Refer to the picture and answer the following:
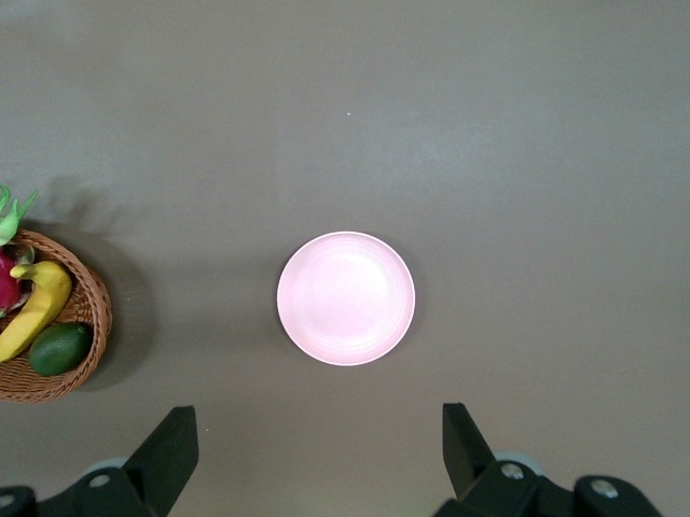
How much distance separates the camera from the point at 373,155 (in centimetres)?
58.9

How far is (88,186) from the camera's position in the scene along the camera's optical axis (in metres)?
0.600

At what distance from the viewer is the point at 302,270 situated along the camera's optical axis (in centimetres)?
60.0

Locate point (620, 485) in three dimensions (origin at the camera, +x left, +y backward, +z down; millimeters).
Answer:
(-62, -94, 51)

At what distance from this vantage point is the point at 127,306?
62.2 centimetres

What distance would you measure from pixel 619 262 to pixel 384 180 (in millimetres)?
363

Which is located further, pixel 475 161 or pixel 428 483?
pixel 428 483

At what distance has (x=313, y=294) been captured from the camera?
1.990 feet

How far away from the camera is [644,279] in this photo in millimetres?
606

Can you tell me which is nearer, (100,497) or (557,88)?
(100,497)

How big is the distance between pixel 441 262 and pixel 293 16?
399mm

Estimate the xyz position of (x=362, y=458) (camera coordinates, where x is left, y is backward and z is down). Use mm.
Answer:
(-24, -646, 309)

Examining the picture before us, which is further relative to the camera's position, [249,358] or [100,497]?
[249,358]

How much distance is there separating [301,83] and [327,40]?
68mm

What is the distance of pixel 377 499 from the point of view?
0.654 m

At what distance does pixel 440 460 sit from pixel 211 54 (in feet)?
2.255

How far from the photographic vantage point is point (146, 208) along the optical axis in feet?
1.978

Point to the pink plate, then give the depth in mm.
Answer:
[346,299], 608 mm
